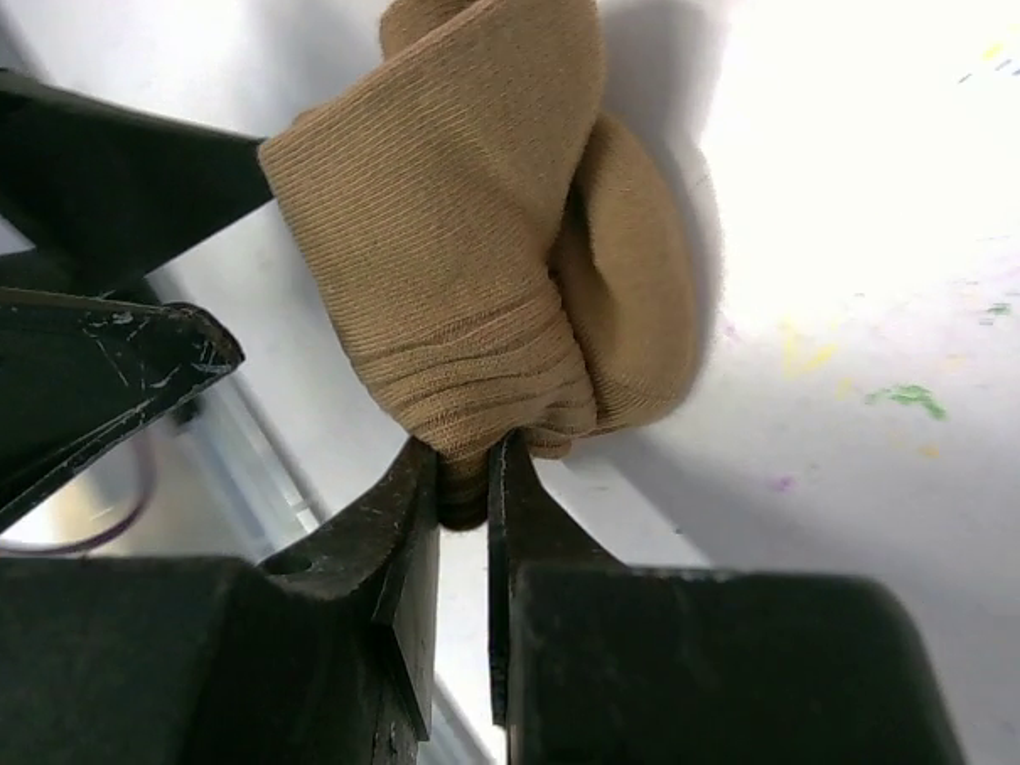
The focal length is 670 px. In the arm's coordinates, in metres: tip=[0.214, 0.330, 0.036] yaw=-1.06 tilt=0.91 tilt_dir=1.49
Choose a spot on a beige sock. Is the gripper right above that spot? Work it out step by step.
Beige sock: pixel (486, 226)
Spot straight below the gripper: (547, 403)
Offset right in the image: about 0.014 m (measured parallel to the ground, though from here the point appears left of the landing spot)
Offset up in the image: about 0.052 m
Image right, in the arm's axes = (cos(yaw), sin(yaw)) = (cos(-1.06), sin(-1.06)) = (0.489, -0.872)
Image up, in the arm's axes = (-sin(yaw), cos(yaw)) = (0.872, 0.489)
Move = offset right * image right + offset up * image up = 0.014 * (0.489, -0.872) + 0.052 * (0.872, 0.489) = (0.052, 0.013) m
Target = tip + move = (0.214, 0.330) + (0.052, 0.013) = (0.266, 0.343) m
Distance to move = sqrt(0.052^2 + 0.013^2) = 0.054 m
Lined up (within 0.02 m)? 0.054 >= 0.02, so no
